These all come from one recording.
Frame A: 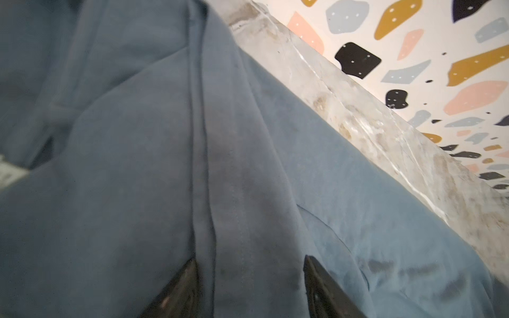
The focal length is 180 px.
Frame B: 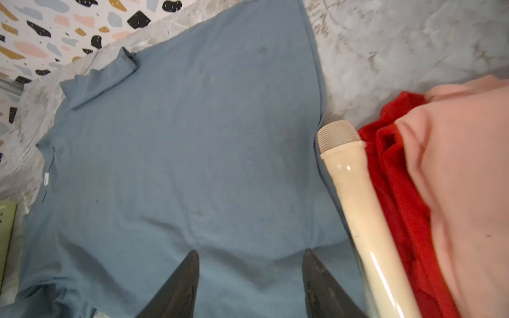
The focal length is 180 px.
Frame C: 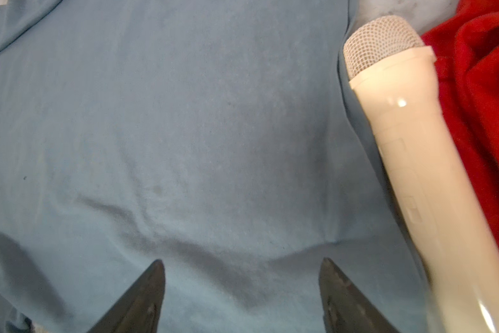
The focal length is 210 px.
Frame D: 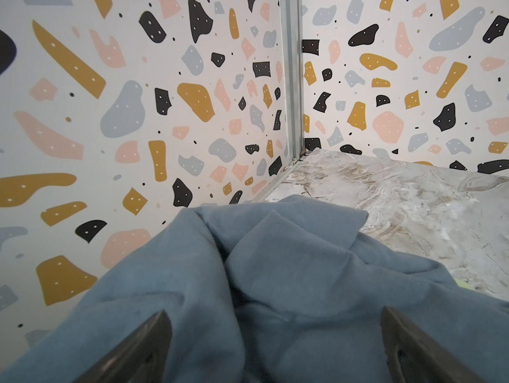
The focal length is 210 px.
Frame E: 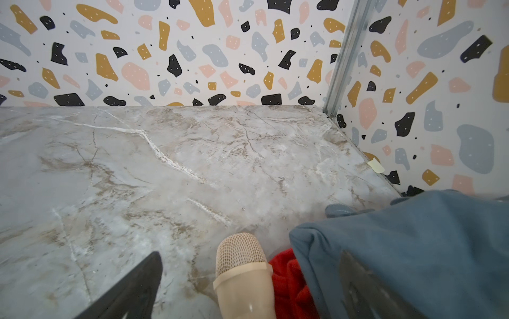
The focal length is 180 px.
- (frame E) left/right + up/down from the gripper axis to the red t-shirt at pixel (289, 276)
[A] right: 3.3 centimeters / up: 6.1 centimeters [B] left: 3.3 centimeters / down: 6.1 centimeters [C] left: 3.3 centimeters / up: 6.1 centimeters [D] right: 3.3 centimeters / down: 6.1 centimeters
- [D]
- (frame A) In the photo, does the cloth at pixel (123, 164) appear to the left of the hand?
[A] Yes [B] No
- [A]
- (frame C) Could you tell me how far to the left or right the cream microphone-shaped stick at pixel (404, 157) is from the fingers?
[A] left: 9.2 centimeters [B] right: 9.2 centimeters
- [B]
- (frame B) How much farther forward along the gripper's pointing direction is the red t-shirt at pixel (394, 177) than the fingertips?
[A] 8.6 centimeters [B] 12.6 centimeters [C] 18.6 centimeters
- [A]
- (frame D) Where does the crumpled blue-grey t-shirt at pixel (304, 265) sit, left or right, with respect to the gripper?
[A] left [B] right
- [B]
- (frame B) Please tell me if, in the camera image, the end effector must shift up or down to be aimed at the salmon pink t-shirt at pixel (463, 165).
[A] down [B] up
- [B]
